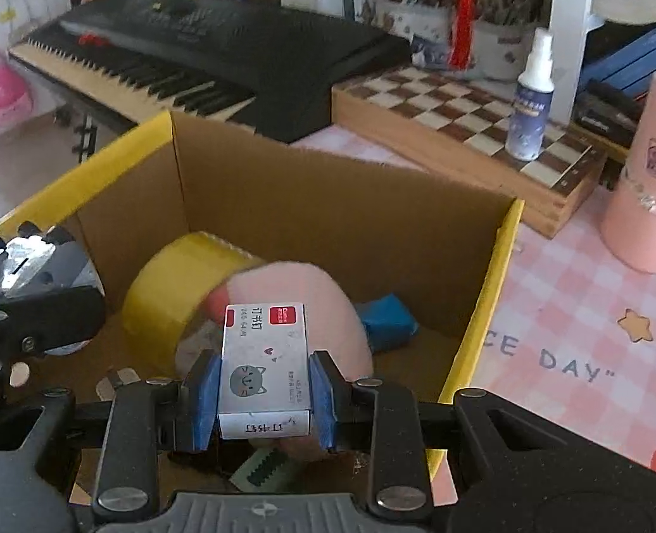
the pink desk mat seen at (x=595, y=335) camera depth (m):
0.31
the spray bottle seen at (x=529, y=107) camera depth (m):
0.36
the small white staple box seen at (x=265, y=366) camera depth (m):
0.14
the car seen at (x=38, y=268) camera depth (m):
0.14
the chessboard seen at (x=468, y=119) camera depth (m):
0.45
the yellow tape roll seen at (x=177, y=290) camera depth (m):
0.23
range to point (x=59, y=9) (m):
1.85
